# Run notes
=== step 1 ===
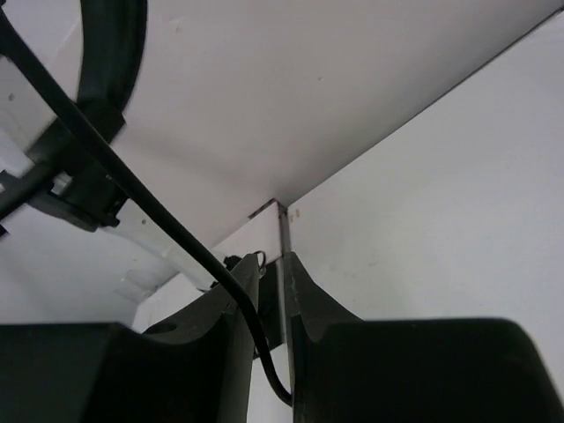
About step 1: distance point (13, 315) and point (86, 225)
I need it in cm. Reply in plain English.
Estimated: 98.7 cm.
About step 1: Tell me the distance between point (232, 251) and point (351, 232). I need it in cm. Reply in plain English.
approx 37.0 cm
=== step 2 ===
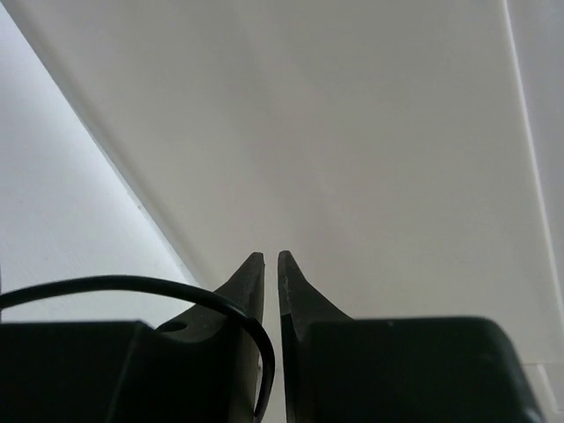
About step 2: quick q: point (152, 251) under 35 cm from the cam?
No.
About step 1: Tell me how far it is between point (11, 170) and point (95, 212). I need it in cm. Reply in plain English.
The distance is about 10.1 cm.
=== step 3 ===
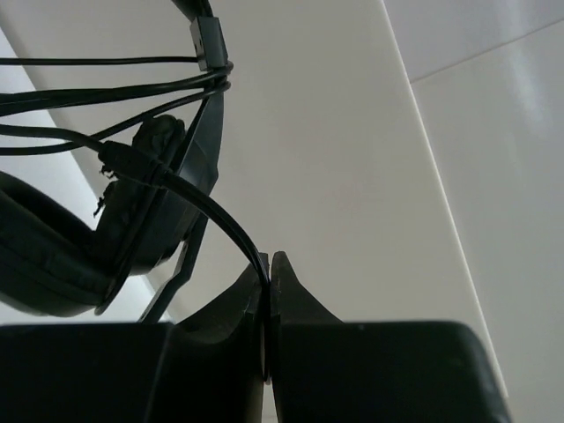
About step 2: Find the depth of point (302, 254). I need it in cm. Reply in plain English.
Around 56.2 cm.
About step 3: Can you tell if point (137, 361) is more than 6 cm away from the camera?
No.
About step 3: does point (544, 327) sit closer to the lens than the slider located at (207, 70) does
No.
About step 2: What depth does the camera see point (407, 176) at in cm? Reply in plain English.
I'd say 43.9 cm.
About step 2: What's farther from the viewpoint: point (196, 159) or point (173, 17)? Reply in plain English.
Point (196, 159) is further.
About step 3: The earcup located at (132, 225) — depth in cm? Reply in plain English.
I'd say 17.2 cm.
